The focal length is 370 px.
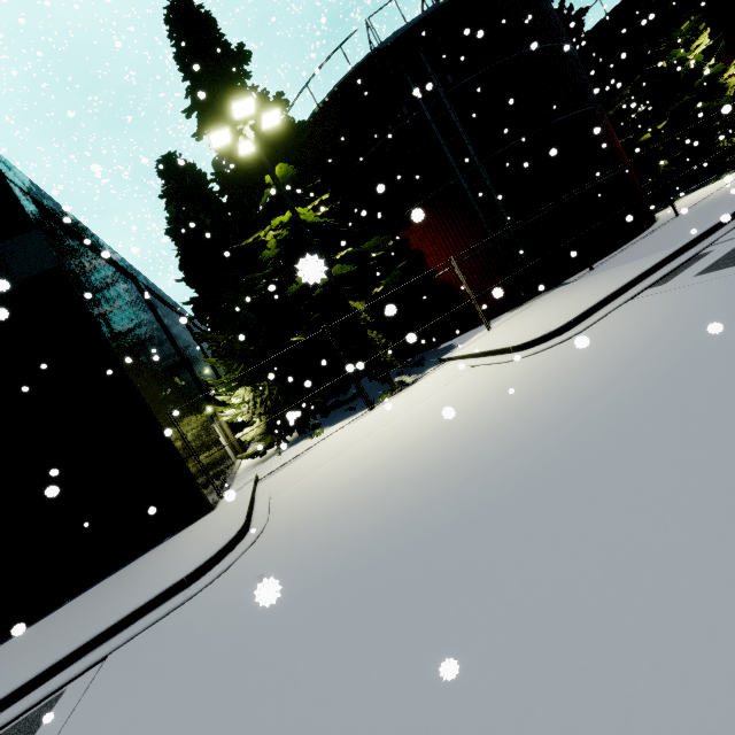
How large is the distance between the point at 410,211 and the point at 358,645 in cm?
1627

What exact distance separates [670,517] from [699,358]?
2.86 meters

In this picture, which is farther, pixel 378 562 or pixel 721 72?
pixel 721 72

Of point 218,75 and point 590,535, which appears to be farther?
point 218,75

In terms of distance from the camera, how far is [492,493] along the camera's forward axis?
167 inches

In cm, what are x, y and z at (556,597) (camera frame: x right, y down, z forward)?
(135, 164, 262)

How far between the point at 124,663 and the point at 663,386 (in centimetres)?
803

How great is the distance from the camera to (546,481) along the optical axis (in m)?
3.91

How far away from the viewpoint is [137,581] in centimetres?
755

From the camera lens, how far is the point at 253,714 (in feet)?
10.2

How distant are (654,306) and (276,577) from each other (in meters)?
8.32

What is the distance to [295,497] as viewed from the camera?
26.3ft

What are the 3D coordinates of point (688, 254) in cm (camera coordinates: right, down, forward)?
(800, -282, 916)

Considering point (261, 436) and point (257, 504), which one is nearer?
point (257, 504)

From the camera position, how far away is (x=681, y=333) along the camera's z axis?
5.47 m

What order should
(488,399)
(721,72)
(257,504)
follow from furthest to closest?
(721,72), (257,504), (488,399)

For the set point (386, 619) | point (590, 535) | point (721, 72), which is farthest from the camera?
point (721, 72)

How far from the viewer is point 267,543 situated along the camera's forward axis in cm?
645

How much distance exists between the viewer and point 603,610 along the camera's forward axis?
2.38 metres

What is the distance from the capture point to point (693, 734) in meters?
1.66

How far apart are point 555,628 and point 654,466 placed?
1785 mm

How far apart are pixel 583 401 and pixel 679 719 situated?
3.92m

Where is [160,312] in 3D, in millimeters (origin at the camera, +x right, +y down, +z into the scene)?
(-10523, -2769, 18656)
